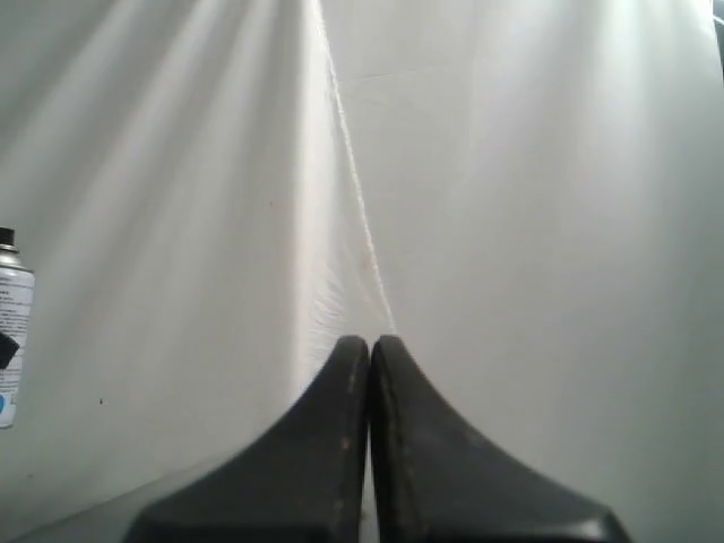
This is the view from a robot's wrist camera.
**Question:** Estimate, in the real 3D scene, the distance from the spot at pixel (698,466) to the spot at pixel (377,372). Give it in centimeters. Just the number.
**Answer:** 78

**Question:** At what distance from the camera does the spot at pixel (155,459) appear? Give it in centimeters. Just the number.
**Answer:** 83

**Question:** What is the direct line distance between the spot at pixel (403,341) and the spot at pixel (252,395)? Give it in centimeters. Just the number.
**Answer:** 23

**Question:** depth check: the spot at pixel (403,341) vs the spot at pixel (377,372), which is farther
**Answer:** spot at pixel (403,341)

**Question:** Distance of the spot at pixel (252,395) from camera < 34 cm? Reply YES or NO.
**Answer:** NO.

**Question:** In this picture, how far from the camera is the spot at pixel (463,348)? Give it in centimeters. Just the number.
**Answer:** 76

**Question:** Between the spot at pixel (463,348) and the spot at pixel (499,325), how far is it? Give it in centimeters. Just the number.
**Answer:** 6

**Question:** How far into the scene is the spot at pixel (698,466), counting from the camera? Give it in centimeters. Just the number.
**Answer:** 71

